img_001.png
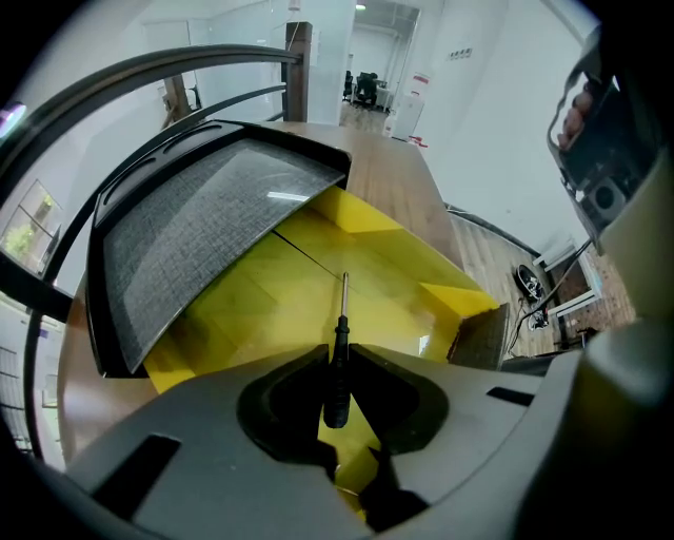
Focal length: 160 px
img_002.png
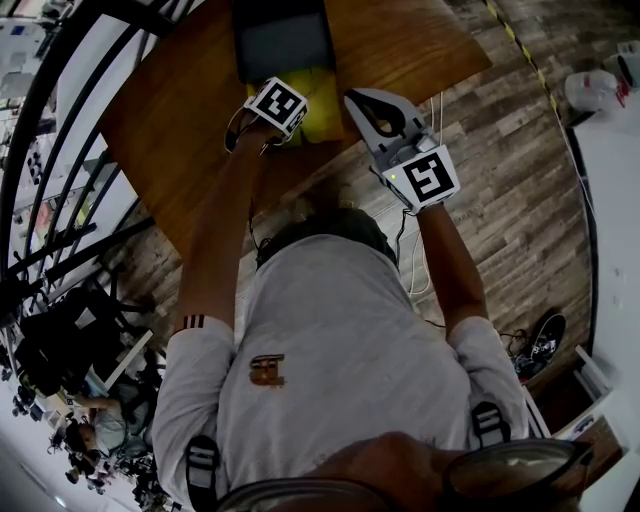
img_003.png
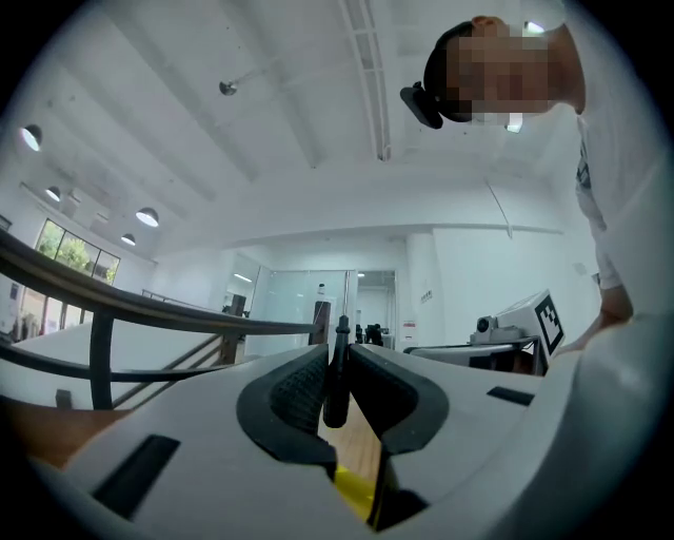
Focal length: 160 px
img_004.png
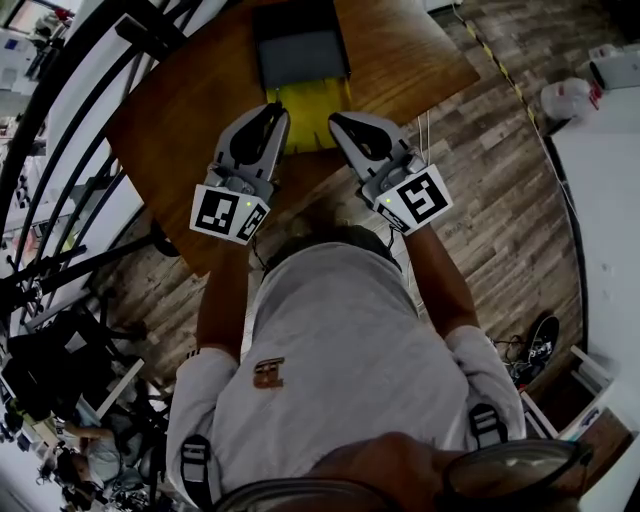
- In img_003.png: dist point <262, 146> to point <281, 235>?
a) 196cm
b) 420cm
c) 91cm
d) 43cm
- a
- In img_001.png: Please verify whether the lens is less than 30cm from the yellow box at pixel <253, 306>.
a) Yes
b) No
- a
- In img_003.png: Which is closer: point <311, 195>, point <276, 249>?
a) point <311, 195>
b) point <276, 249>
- a
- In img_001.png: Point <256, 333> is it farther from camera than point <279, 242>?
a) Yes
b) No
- b
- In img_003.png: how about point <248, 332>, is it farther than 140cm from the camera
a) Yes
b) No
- b
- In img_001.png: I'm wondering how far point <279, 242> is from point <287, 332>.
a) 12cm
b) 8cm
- b
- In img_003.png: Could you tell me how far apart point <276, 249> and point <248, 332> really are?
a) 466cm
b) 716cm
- a
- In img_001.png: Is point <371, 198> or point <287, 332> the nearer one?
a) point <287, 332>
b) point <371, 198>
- a
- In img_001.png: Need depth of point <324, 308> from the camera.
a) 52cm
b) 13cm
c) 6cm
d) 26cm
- b
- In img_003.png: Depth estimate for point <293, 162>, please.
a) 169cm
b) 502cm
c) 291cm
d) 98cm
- c
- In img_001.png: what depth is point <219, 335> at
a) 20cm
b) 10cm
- b
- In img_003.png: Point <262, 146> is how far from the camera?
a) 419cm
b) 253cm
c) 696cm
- b
